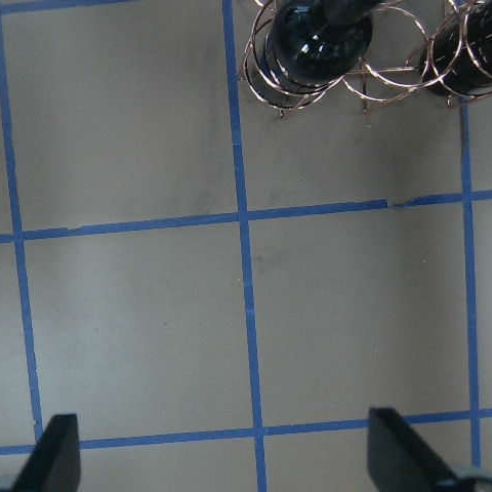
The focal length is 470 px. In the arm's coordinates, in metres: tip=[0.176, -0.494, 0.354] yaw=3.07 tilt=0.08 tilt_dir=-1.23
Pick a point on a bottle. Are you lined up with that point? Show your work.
Bottle: pixel (488, 25)
Spot straight below the gripper: (207, 292)
Error right in the picture ≈ 0.219 m
Error up in the picture ≈ 0.223 m
Picture right, in the arm's axes = (cos(yaw), sin(yaw)) = (cos(3.07), sin(3.07)) = (-0.997, 0.072)
Picture up, in the arm's axes = (-sin(yaw), cos(yaw)) = (-0.072, -0.997)
Move = error right · picture right + error up · picture up = 0.219 · (-0.997, 0.072) + 0.223 · (-0.072, -0.997) = (-0.234, -0.207) m
Target = tip + move = (0.176, -0.494) + (-0.234, -0.207) = (-0.058, -0.701) m
Length of the move = √((-0.234)² + (-0.207)²) = 0.312 m
Lined up (within 0.02 m)? 0.312 ≥ 0.02, so no
